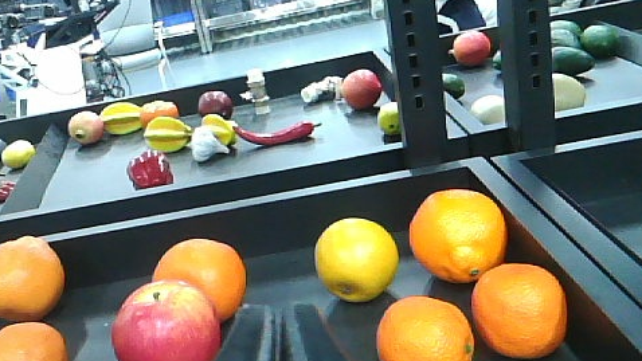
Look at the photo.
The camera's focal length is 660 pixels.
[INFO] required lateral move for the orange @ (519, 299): Right
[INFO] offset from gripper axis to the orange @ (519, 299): 19.5 cm to the right, 19.7 cm down
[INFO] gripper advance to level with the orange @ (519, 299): 35.2 cm
